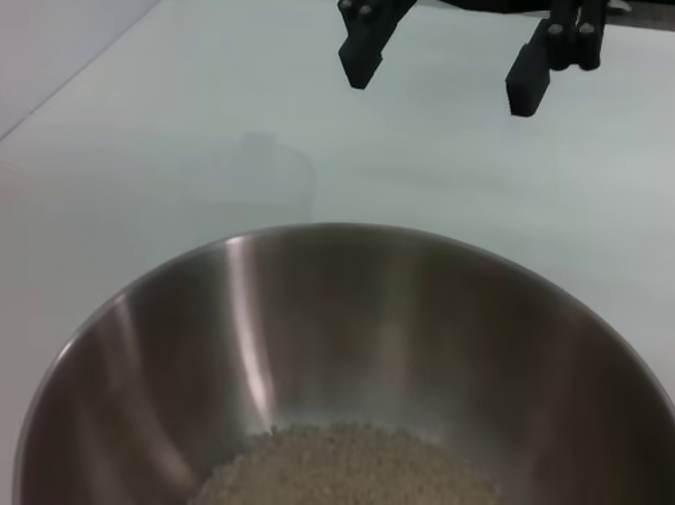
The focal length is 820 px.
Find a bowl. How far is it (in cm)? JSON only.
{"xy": [260, 304], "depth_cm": 36.9}
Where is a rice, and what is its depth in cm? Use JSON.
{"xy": [342, 465], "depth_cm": 36.4}
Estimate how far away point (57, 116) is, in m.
0.63
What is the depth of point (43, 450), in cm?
27.5
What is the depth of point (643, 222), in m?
0.51
